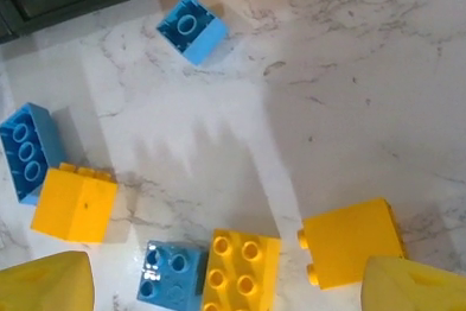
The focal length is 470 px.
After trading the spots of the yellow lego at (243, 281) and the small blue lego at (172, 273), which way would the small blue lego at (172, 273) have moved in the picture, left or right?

right

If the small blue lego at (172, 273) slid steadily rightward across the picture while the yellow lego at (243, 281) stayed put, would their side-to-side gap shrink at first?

yes

